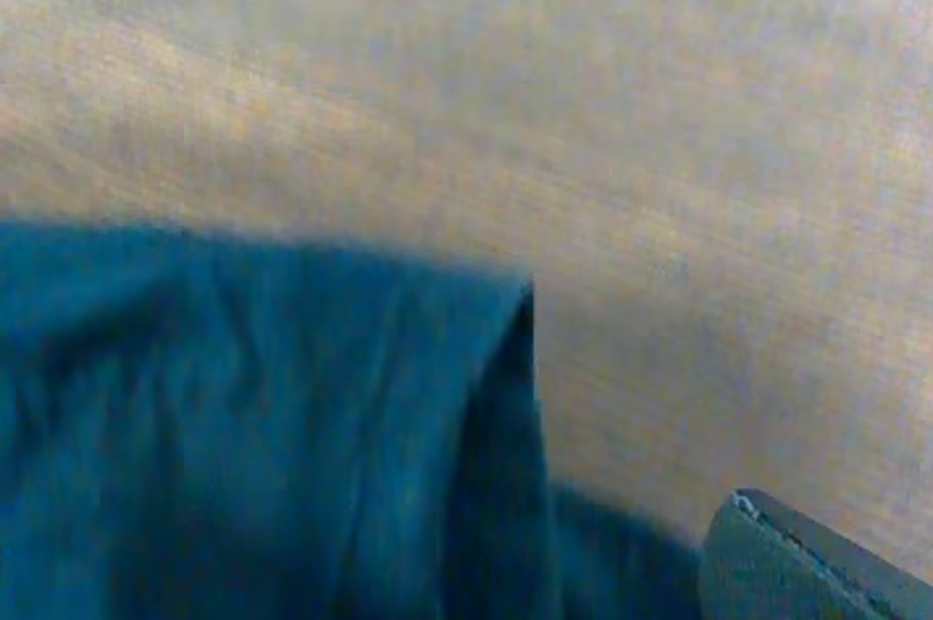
> What is the fingertip distance to the navy fabric at (227, 413)?
4.8 centimetres
